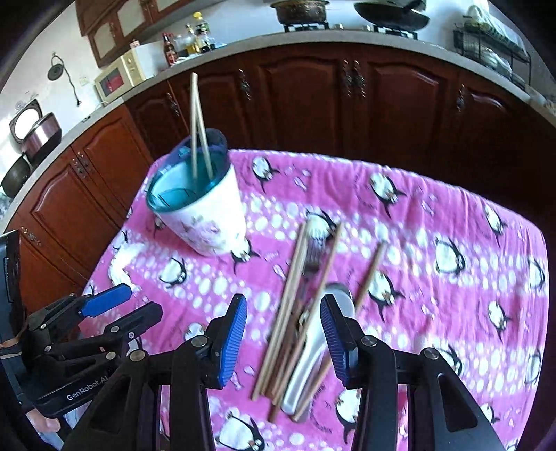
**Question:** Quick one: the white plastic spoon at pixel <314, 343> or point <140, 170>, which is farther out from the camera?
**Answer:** point <140, 170>

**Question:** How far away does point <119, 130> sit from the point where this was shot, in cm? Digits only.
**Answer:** 82.6

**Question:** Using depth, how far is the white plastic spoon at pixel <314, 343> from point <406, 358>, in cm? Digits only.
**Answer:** 15.2

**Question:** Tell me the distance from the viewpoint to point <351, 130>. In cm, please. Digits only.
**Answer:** 74.1

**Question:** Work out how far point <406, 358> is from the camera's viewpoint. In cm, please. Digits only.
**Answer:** 6.8

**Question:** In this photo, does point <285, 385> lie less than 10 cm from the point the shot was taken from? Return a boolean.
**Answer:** False

